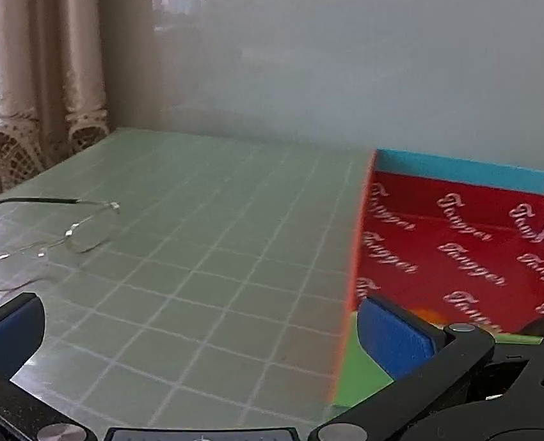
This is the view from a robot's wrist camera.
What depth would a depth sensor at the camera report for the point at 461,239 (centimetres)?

37.9 centimetres.

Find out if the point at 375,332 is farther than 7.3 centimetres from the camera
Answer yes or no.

Yes.

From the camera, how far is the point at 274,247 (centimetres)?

36.2 centimetres.

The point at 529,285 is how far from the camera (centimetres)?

31.7 centimetres.

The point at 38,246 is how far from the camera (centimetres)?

33.4 centimetres.

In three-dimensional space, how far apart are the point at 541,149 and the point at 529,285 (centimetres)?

29.5 centimetres.

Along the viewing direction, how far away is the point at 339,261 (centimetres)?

34.8 centimetres.

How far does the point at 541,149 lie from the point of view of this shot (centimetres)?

53.3 centimetres.

